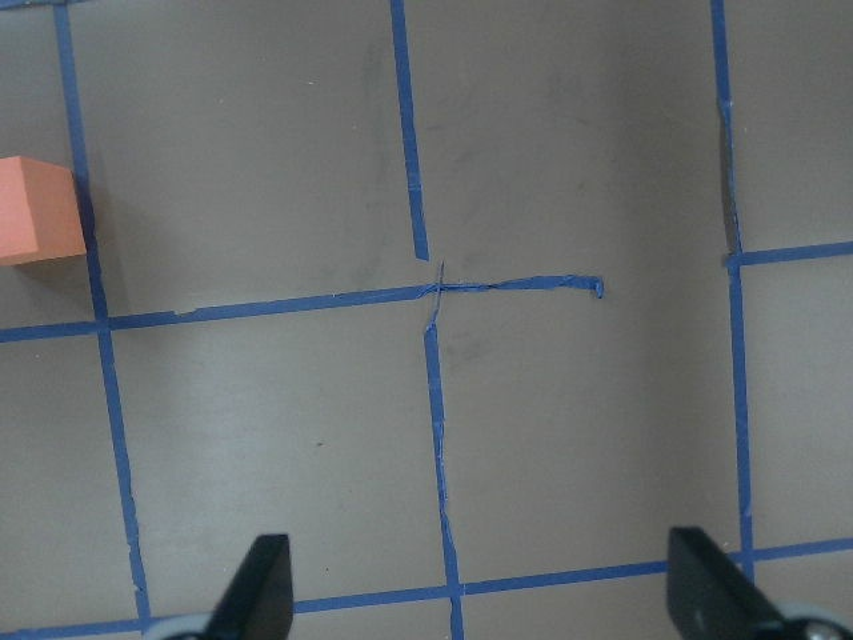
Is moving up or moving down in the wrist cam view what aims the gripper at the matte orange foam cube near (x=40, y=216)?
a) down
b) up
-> b) up
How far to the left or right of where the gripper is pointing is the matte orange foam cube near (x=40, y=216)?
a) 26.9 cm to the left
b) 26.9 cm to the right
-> a) 26.9 cm to the left
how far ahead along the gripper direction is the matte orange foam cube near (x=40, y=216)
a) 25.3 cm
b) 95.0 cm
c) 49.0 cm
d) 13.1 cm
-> a) 25.3 cm
